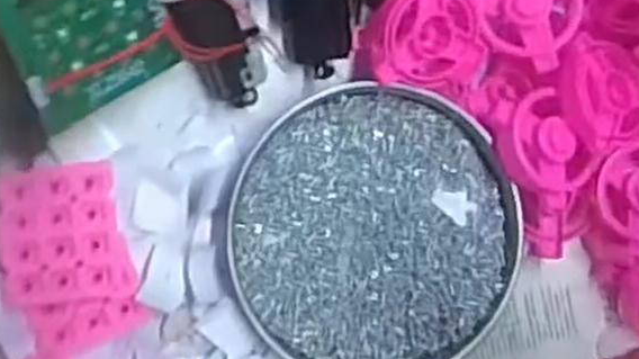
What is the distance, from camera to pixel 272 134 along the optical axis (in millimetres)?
404

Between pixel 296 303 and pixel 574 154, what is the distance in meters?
0.145

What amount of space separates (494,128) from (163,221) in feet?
0.515

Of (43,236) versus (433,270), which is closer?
(43,236)

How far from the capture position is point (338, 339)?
0.416m

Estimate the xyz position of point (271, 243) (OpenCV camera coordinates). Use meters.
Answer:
(-0.023, 0.030, 0.408)

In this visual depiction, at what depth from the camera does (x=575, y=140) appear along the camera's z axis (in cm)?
40.5

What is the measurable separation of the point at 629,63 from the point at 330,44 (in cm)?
13.9

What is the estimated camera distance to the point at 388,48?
391mm

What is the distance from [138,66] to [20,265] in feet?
0.326

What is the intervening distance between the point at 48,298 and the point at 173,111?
3.96 inches

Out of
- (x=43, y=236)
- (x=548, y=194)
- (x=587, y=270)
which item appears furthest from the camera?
(x=587, y=270)

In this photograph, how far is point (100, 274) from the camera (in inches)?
14.87

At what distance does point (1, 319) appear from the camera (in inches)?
14.74

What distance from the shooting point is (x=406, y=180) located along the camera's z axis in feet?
1.366

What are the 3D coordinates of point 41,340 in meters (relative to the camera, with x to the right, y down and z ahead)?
(-0.124, 0.072, 0.383)

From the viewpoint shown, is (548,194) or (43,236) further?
(548,194)

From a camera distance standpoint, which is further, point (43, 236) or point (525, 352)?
point (525, 352)

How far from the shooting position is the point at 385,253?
0.420 m

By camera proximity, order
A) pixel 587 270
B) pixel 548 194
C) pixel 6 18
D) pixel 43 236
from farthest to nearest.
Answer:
pixel 587 270 > pixel 548 194 > pixel 43 236 > pixel 6 18

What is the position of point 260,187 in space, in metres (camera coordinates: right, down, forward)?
(-0.028, 0.004, 0.405)

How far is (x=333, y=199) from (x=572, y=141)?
0.112m

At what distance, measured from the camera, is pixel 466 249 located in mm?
418
